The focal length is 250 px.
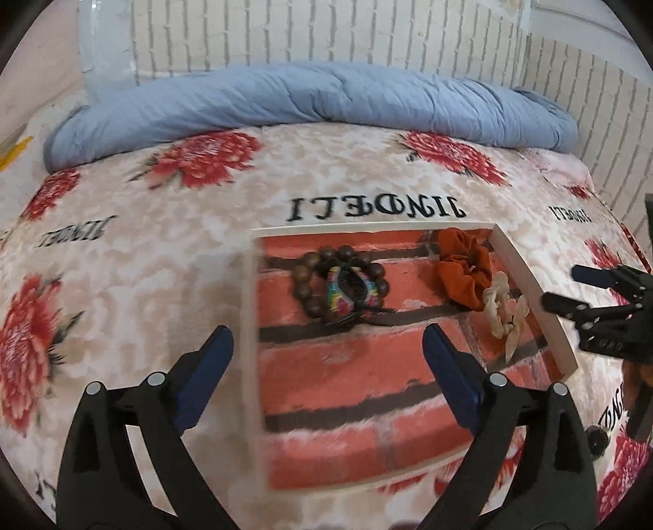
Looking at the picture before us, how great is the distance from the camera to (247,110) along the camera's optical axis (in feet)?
1.667

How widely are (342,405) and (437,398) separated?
83mm

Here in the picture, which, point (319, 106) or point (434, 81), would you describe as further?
point (434, 81)

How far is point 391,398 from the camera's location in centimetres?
17.7

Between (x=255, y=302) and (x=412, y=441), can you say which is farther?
(x=255, y=302)

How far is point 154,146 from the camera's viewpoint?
0.497 m

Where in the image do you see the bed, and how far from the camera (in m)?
(163,245), 0.272 m

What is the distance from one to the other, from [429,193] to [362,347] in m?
0.294

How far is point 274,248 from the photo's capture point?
0.266 meters

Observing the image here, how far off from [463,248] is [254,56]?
38.78 inches

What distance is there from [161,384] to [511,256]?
0.375 meters

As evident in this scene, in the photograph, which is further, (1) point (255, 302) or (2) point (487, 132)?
(2) point (487, 132)

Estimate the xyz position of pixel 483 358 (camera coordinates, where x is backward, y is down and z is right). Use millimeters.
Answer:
(-201, 98, 156)

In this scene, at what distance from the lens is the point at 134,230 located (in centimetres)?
28.8

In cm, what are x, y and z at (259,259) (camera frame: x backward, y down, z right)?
(-26.3, 0.0, -7.1)

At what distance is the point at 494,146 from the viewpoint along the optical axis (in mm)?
636

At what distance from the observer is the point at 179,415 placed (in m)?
0.059

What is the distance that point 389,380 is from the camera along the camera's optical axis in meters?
0.188

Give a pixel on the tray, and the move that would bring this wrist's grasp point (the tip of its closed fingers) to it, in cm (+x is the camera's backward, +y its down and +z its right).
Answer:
(530,293), offset (-11.2, 0.9, 26.1)
